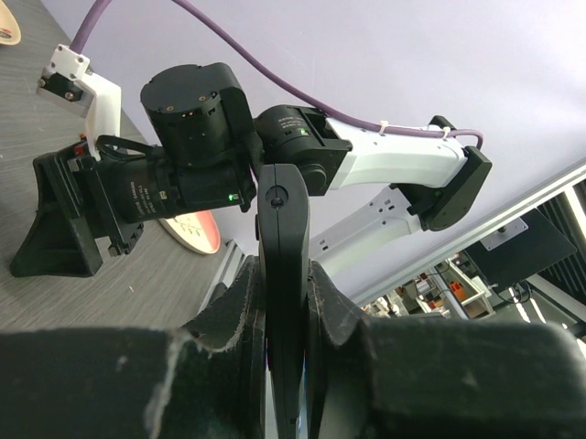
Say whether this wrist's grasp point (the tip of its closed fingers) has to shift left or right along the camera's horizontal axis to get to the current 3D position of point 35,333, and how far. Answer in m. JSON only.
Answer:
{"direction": "left", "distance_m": 0.021}

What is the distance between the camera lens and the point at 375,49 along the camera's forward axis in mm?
734

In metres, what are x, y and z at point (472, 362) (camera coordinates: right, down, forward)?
(0.016, 0.013, 0.032)

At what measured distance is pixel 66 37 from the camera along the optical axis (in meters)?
0.670

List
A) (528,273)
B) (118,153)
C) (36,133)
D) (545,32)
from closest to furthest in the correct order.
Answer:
(118,153), (36,133), (545,32), (528,273)

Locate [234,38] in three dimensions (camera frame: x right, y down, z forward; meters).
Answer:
(-0.120, -0.371, 0.725)

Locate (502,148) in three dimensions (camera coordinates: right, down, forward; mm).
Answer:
(464, -163, 794)

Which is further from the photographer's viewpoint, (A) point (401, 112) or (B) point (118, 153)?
(A) point (401, 112)

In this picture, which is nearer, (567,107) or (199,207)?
(199,207)

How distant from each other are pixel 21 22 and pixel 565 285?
4655 mm

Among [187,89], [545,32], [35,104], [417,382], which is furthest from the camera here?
[545,32]

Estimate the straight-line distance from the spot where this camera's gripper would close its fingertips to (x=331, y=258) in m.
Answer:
0.344

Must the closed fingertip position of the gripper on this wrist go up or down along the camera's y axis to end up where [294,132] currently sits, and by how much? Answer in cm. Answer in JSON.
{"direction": "up", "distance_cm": 9.4}

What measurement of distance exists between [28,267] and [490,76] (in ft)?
2.798

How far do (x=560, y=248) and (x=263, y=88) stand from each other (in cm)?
81.6

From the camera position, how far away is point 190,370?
3.8cm

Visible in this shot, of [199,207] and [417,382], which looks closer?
[417,382]

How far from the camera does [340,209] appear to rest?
842 mm

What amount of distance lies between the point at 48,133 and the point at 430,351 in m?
0.553

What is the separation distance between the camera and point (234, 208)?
83.2 centimetres

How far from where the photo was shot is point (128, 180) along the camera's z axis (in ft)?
0.952

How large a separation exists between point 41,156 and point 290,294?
0.832ft

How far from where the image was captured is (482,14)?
2.343 ft

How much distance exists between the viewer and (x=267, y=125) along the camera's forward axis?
314 millimetres

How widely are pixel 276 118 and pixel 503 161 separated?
68.9cm

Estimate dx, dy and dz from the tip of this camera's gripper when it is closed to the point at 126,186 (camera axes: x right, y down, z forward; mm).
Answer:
(-132, -47, 141)

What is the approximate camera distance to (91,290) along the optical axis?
0.374 metres
